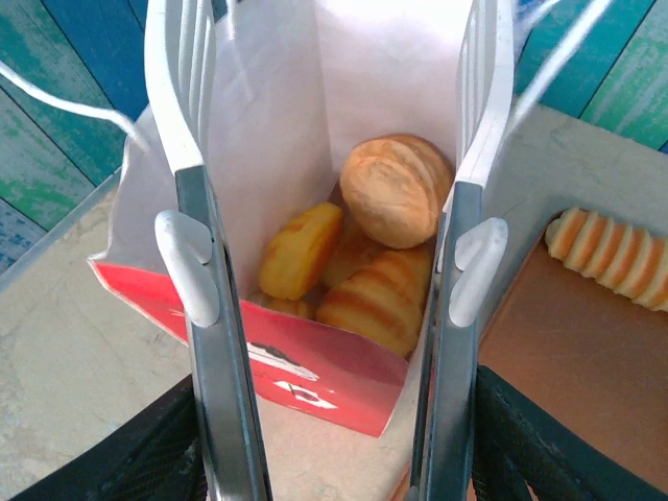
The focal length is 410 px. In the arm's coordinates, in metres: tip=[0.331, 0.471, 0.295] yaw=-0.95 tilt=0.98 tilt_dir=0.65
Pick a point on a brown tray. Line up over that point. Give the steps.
Brown tray: at (582, 350)
Spot straight below the gripper: (357, 447)
Gap right in the picture: about 0.204 m
Gap up in the picture: about 0.077 m
Picture right, in the arm's axes = (cos(yaw), sin(yaw)) = (cos(-0.95), sin(-0.95)) = (0.582, -0.813)
Picture up, in the arm's axes = (-sin(yaw), cos(yaw)) = (0.813, 0.582)
Move = gap right * picture right + gap up * picture up = 0.204 * (0.582, -0.813) + 0.077 * (0.813, 0.582) = (0.181, -0.121) m
New position = tip + move = (0.331, 0.471) + (0.181, -0.121) = (0.512, 0.350) m
Distance to move = sqrt(0.181^2 + (-0.121)^2) = 0.218 m
Lined up before moving (within 0.02 m)? 0.218 >= 0.02, so no
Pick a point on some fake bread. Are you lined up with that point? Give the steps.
Fake bread: at (613, 253)
Spot straight below the gripper: (357, 447)
Gap right in the picture: about 0.233 m
Gap up in the picture: about 0.152 m
Picture right, in the arm's axes = (cos(yaw), sin(yaw)) = (cos(-0.95), sin(-0.95)) = (0.582, -0.813)
Picture up, in the arm's axes = (-sin(yaw), cos(yaw)) = (0.813, 0.582)
Move = gap right * picture right + gap up * picture up = 0.233 * (0.582, -0.813) + 0.152 * (0.813, 0.582) = (0.259, -0.101) m
New position = tip + move = (0.331, 0.471) + (0.259, -0.101) = (0.590, 0.370) m
Distance to move = sqrt(0.259^2 + (-0.101)^2) = 0.278 m
Lined up (within 0.02 m)? 0.278 >= 0.02, so no
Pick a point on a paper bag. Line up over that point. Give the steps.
Paper bag: at (318, 77)
Spot straight below the gripper: (357, 447)
Gap right in the picture: about -0.019 m
Gap up in the picture: about 0.225 m
Picture right, in the arm's axes = (cos(yaw), sin(yaw)) = (cos(-0.95), sin(-0.95)) = (0.582, -0.813)
Picture up, in the arm's axes = (-sin(yaw), cos(yaw)) = (0.813, 0.582)
Move = gap right * picture right + gap up * picture up = -0.019 * (0.582, -0.813) + 0.225 * (0.813, 0.582) = (0.172, 0.146) m
New position = tip + move = (0.331, 0.471) + (0.172, 0.146) = (0.503, 0.617) m
Distance to move = sqrt(0.172^2 + 0.146^2) = 0.226 m
Lined up before moving (within 0.02 m)? 0.226 >= 0.02, so no
